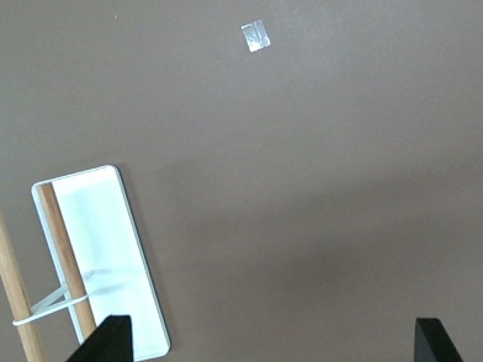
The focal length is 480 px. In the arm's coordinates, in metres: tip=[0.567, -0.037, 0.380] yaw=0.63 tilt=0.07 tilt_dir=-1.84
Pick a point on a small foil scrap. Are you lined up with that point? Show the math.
Small foil scrap: at (256, 37)
Spot straight below the gripper: (315, 156)
Gap right in the picture ≈ -0.064 m
Gap up in the picture ≈ 0.136 m
Picture right, in the arm's axes = (cos(yaw), sin(yaw)) = (cos(0.63), sin(0.63)) = (0.808, 0.589)
Picture up, in the arm's axes = (-sin(yaw), cos(yaw)) = (-0.589, 0.808)
Move = gap right · picture right + gap up · picture up = -0.064 · (0.808, 0.589) + 0.136 · (-0.589, 0.808) = (-0.132, 0.072) m
Target = tip + move = (0.567, -0.037) + (-0.132, 0.072) = (0.435, 0.035) m
Distance to move = √((-0.132)² + 0.072²) = 0.150 m
Lined up (within 0.02 m)? 0.150 ≥ 0.02, so no
